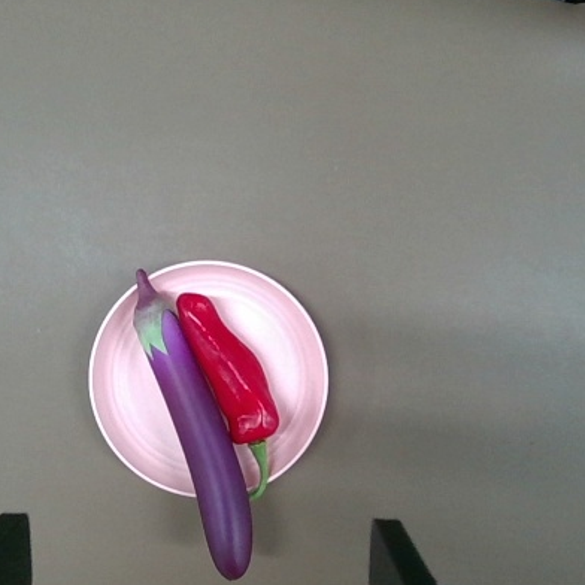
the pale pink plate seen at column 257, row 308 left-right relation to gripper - Right.
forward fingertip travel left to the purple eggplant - 279 millimetres.
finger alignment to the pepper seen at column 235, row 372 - Right 8 millimetres, up 5 millimetres.
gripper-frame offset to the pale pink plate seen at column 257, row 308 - Right 27 millimetres, up 55 millimetres, forward 331 millimetres.
